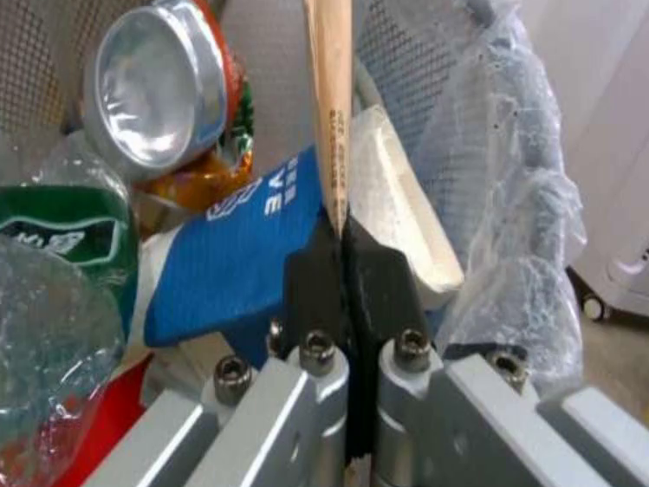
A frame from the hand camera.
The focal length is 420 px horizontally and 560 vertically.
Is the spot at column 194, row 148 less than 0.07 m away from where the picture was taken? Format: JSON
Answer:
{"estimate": false}
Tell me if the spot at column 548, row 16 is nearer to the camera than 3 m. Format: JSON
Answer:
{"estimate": true}
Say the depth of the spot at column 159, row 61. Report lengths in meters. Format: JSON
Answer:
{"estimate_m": 0.157}
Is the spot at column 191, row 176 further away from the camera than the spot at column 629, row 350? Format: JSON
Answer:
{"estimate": false}
